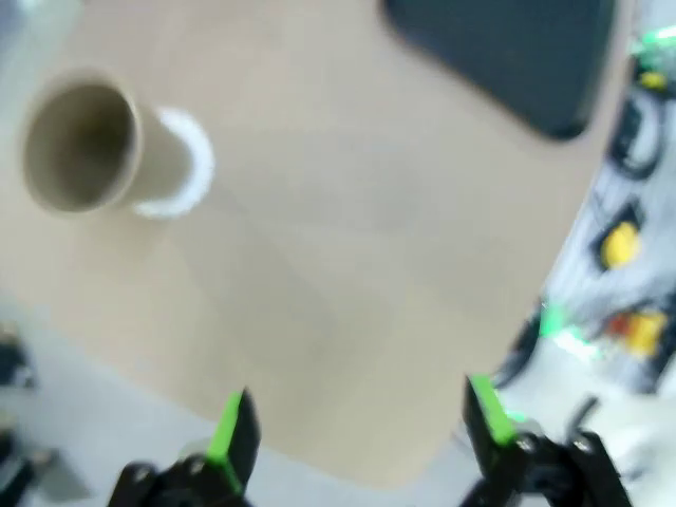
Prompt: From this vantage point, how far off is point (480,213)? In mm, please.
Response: 367

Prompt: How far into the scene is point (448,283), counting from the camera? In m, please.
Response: 0.375

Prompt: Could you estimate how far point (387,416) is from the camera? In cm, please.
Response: 39.2

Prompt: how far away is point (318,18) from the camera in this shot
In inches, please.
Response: 12.2

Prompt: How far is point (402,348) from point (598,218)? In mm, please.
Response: 439

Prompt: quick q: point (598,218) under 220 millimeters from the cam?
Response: no

